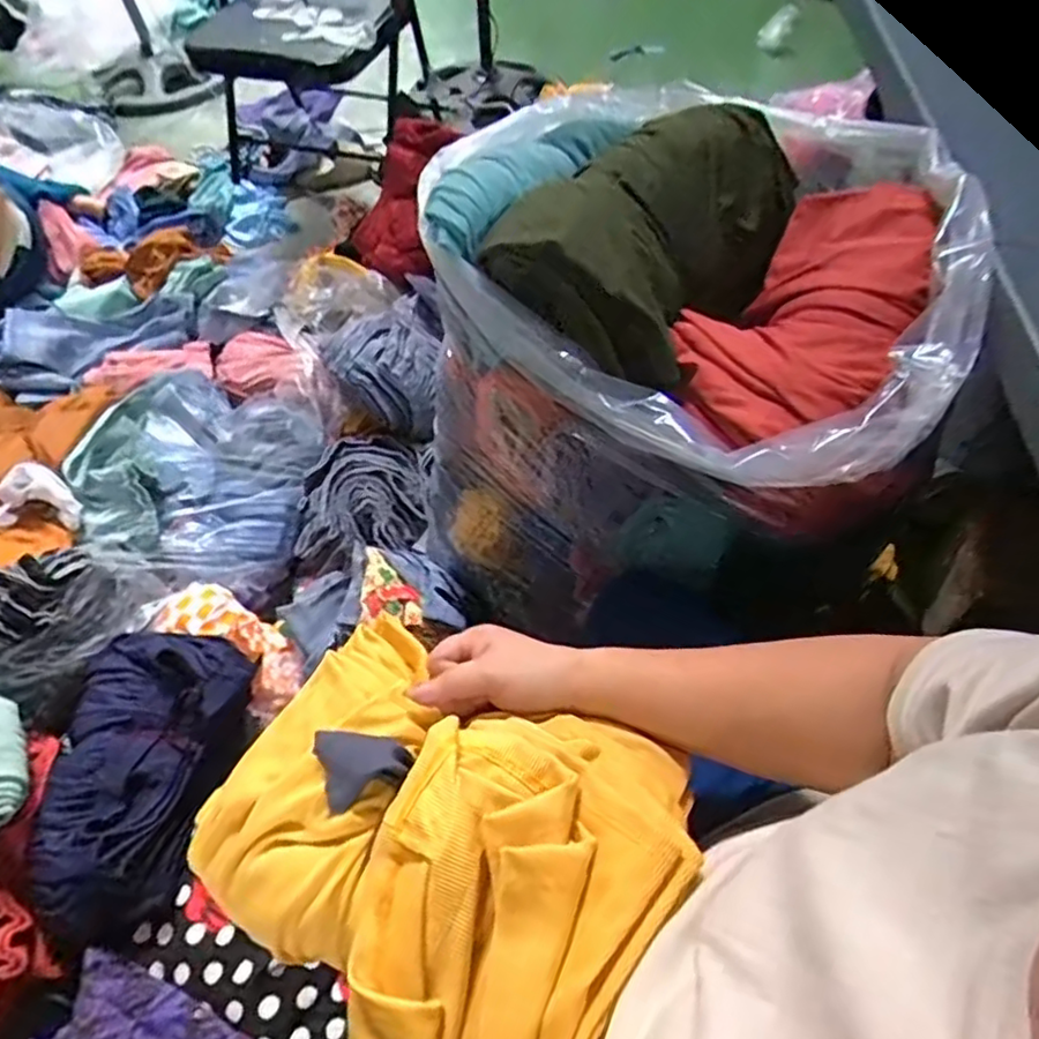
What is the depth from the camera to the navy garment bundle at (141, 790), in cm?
82.6
